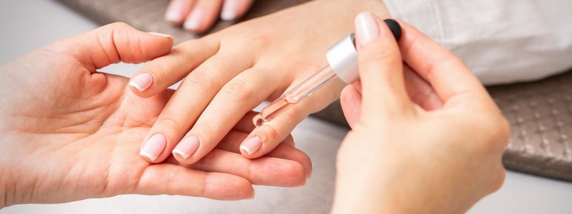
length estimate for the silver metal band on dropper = 2cm
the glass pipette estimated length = 8cm
